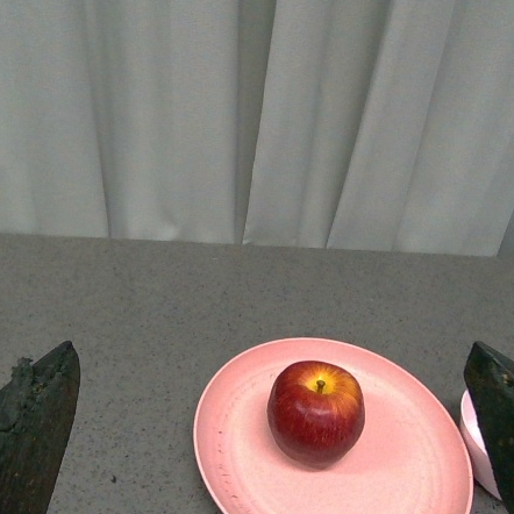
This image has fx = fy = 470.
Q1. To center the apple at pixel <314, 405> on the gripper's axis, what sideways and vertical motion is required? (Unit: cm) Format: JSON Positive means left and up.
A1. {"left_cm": -5.8, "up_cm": -19.7}

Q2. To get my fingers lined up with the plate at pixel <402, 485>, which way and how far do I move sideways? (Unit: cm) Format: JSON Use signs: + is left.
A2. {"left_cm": -13.7}

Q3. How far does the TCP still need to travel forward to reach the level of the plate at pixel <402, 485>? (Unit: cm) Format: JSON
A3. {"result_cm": 16.1}

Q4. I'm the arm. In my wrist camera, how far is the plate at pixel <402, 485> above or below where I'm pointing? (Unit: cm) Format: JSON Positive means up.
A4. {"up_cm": -27.4}

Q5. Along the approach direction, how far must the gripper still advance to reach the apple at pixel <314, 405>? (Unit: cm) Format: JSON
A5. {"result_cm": 17.6}

